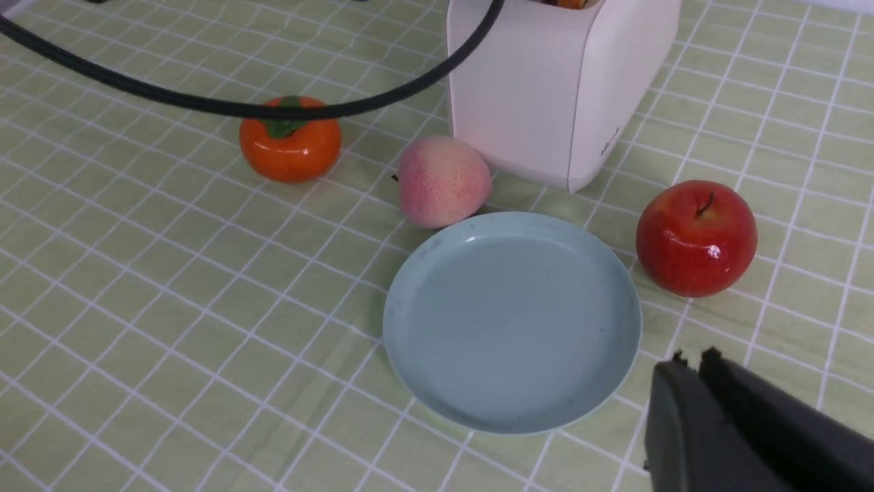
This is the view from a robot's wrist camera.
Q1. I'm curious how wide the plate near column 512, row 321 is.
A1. 0.186 meters

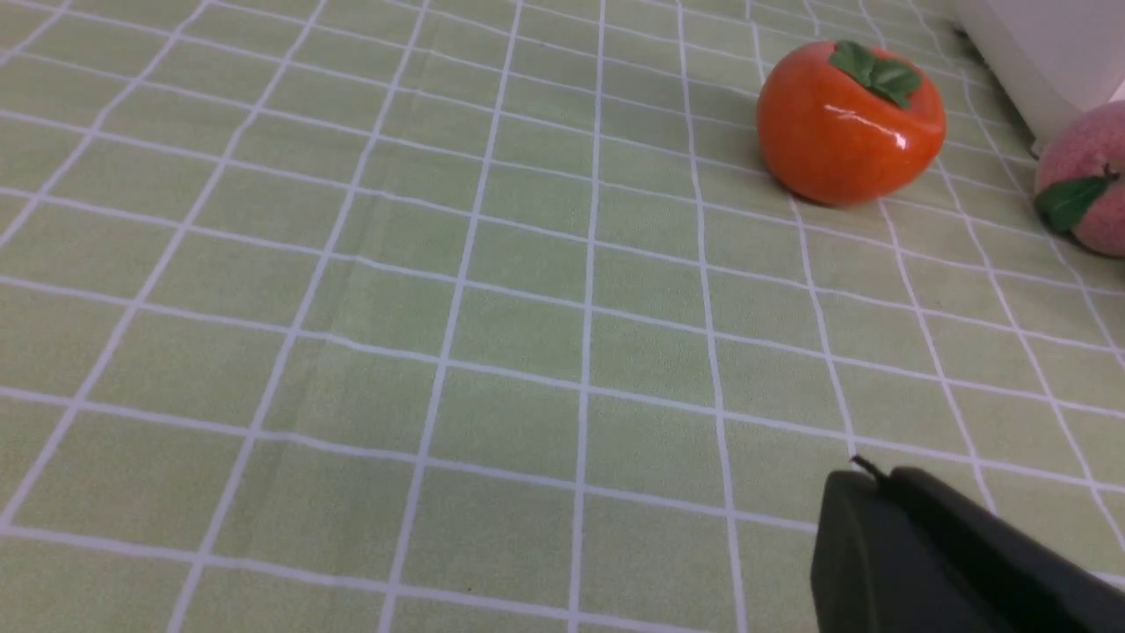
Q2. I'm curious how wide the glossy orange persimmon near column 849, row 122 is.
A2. 0.081 meters

